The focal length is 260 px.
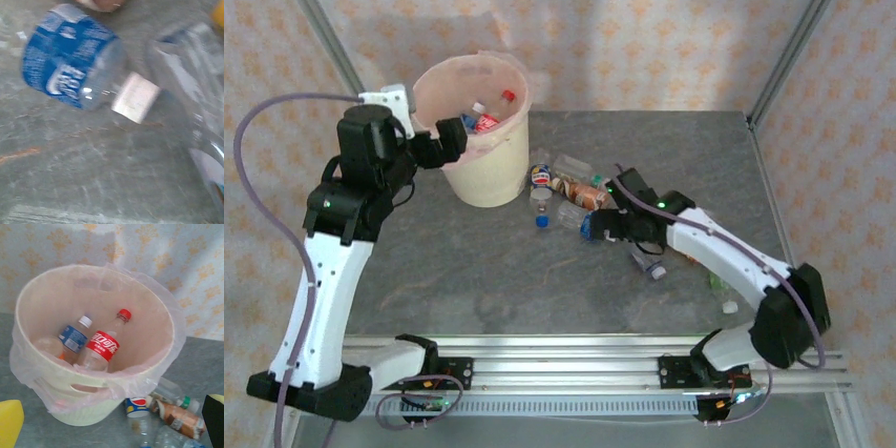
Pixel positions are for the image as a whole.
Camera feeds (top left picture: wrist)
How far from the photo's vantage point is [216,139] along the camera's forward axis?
0.166 metres

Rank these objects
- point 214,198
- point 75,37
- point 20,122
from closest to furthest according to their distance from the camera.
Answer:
point 75,37
point 214,198
point 20,122

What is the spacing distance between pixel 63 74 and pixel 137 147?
92 mm

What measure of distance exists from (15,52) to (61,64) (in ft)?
0.127

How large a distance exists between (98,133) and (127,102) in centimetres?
6.0

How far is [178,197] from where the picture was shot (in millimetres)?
215

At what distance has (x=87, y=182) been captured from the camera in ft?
0.747

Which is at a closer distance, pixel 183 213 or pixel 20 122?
pixel 183 213

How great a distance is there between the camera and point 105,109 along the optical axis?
0.223 m

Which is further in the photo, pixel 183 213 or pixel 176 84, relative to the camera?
pixel 183 213

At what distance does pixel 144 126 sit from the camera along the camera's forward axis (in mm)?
218

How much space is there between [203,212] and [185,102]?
0.332ft

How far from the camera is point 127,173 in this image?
22.2cm

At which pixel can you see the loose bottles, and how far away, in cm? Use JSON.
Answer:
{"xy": [64, 68], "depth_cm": 16.3}

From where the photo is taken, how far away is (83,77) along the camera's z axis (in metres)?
0.163

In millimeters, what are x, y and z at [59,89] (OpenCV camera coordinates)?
(-34, -15, 172)

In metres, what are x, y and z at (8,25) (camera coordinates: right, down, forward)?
(-0.071, -0.059, 0.177)

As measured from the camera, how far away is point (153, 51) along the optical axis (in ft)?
0.565
